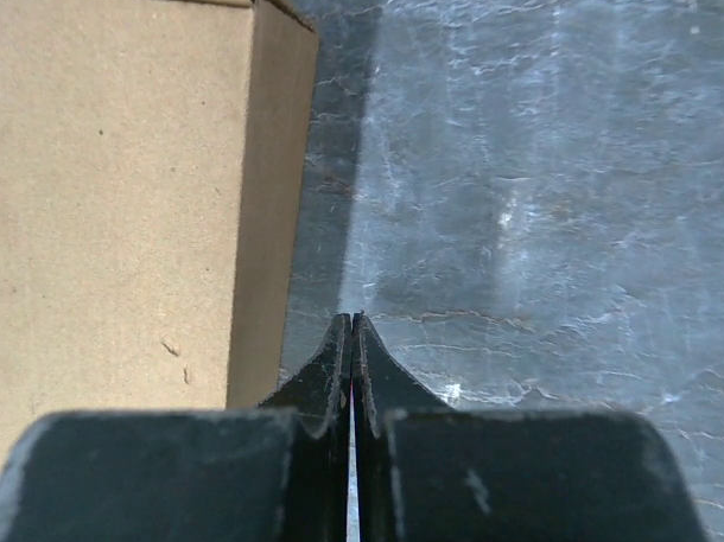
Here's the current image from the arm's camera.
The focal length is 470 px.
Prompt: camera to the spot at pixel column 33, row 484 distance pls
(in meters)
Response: about 0.031 m

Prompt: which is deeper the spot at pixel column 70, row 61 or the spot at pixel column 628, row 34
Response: the spot at pixel column 628, row 34

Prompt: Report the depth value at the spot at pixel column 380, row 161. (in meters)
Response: about 0.156 m

